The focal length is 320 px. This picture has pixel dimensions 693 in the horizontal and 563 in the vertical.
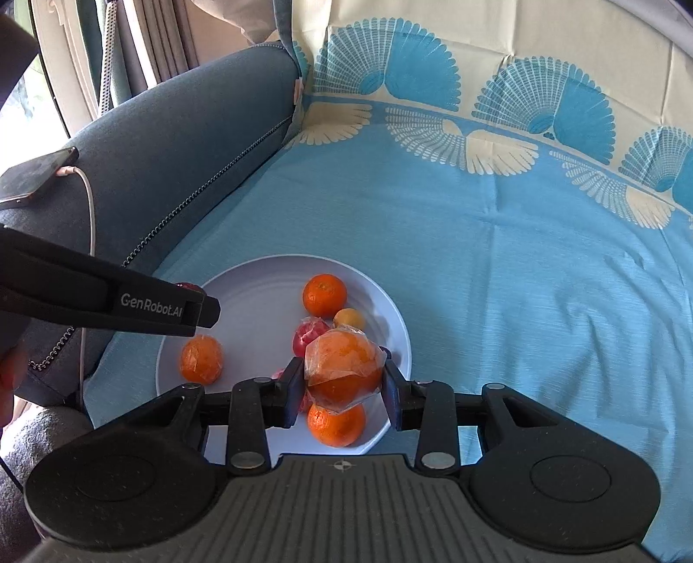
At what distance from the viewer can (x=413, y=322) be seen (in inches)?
10.93

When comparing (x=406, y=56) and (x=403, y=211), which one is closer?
(x=403, y=211)

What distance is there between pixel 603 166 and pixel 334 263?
54.4 centimetres

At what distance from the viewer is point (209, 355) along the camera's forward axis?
23.2 cm

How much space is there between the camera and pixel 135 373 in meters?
0.234

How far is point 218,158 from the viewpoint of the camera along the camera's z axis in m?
0.384

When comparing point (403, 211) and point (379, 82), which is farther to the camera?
point (379, 82)

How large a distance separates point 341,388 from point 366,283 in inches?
6.20

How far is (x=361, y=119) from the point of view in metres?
0.529

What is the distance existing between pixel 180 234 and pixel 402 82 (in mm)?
437

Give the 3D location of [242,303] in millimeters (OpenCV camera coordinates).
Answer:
(-91, 12, 281)

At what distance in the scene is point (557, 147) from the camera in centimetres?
44.4

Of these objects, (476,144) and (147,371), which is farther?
(476,144)

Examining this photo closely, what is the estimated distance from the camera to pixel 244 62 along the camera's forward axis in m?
0.425

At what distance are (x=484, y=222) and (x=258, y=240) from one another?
0.261 metres

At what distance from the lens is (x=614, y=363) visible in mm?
224

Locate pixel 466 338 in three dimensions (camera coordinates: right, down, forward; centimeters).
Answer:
(10.5, 4.1, 26.3)
